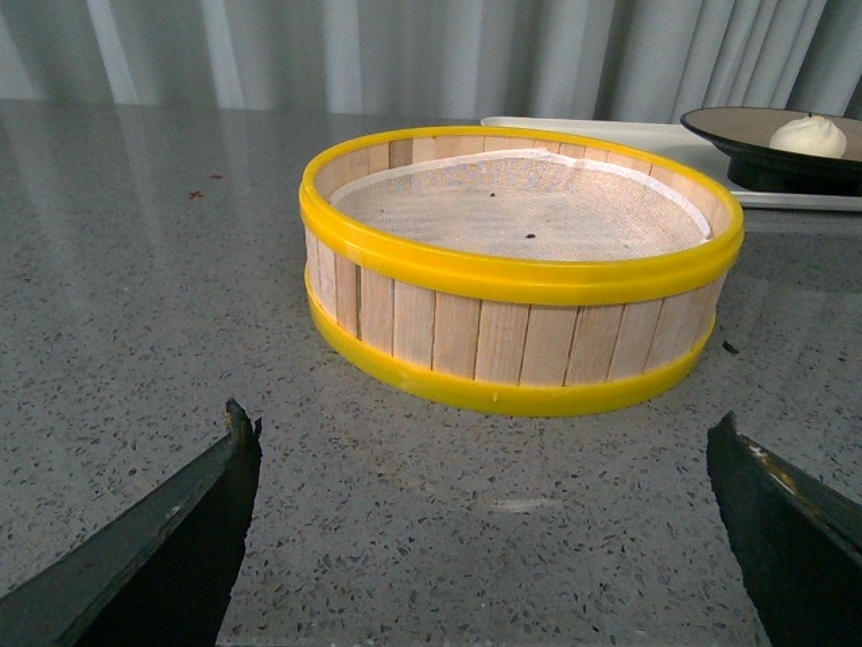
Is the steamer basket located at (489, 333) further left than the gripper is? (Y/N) N.
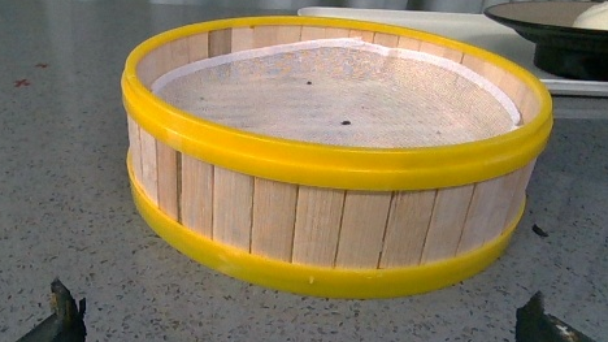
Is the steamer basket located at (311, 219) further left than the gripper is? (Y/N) N.
